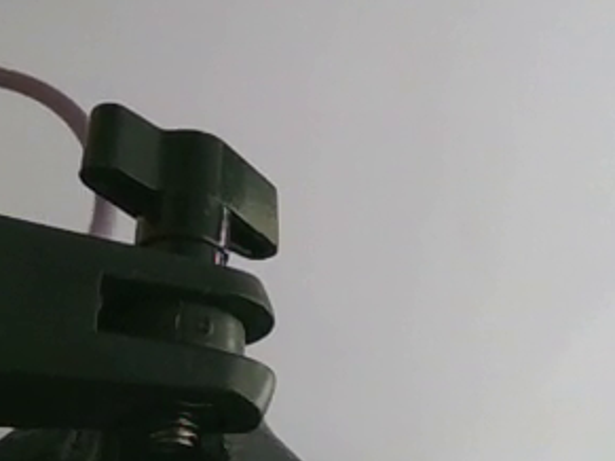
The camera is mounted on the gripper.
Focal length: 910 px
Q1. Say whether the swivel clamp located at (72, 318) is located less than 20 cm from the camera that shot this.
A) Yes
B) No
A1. A) Yes

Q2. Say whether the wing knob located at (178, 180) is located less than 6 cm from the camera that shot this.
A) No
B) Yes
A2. A) No

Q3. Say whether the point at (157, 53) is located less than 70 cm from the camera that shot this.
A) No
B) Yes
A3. B) Yes

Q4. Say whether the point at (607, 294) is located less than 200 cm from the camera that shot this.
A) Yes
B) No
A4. A) Yes

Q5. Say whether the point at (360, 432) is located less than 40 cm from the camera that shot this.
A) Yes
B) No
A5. B) No

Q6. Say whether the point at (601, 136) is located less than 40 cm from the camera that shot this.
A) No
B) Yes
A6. A) No

